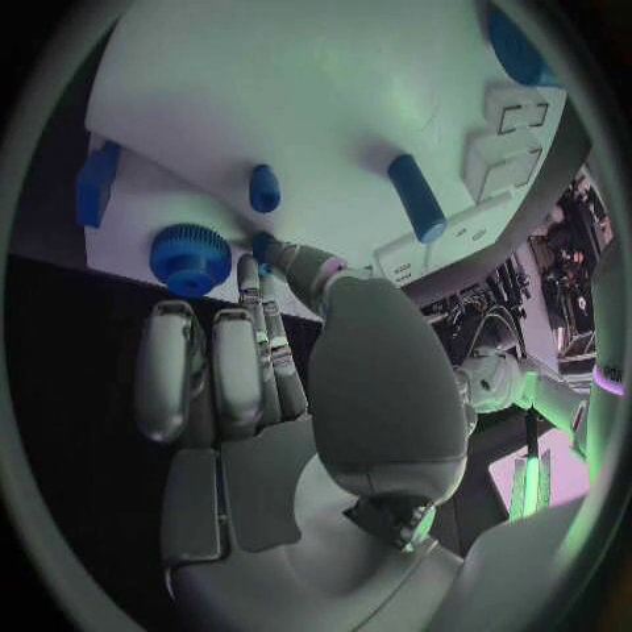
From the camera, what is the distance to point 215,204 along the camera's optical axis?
84 mm

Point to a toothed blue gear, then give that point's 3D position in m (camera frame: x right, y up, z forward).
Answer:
(190, 257), at (-0.077, 0.030, 0.095)

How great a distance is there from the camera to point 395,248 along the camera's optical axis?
0.164 metres

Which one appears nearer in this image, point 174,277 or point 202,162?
point 202,162

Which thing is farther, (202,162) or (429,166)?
(429,166)

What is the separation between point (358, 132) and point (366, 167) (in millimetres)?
19

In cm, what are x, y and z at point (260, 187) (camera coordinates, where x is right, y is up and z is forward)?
(-2.0, 4.0, 6.0)

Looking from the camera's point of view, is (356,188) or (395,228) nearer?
(356,188)

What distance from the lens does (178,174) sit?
0.173 ft

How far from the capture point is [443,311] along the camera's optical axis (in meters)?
1.261

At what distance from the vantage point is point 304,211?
0.097 metres

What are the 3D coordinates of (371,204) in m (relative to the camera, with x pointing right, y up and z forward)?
(0.040, 0.058, 0.103)

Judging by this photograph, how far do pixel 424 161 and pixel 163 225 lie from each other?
15.7cm

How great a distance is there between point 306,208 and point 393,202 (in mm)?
60

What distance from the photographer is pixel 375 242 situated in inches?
6.16

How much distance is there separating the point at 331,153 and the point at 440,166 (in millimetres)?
75

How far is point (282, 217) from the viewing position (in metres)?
0.096

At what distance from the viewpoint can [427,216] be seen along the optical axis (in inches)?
2.50
